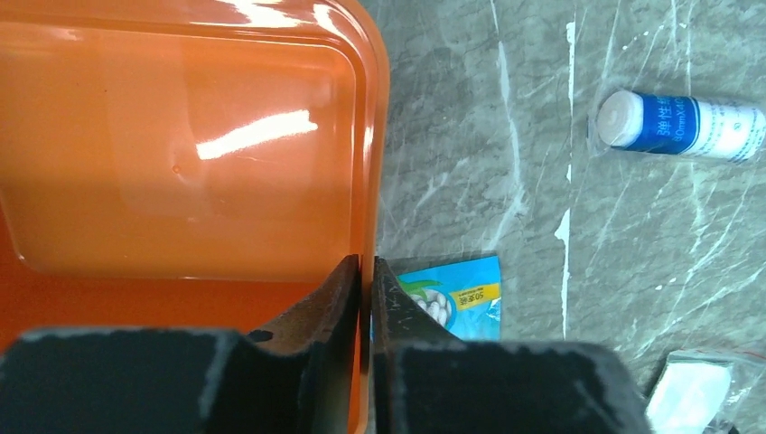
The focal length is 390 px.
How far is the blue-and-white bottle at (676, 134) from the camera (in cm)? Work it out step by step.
True size ~ 3.1 cm
Endpoints: (675, 155), (680, 96)
Size in pixels = sqrt((680 - 675)**2 + (155 - 96)**2) = 59 px
Depth = focal length * true size / size in pixels = 390 * 3.1 / 59 = 20.5 cm
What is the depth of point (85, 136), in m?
0.212
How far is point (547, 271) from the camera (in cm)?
26.6
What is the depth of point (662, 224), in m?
0.260
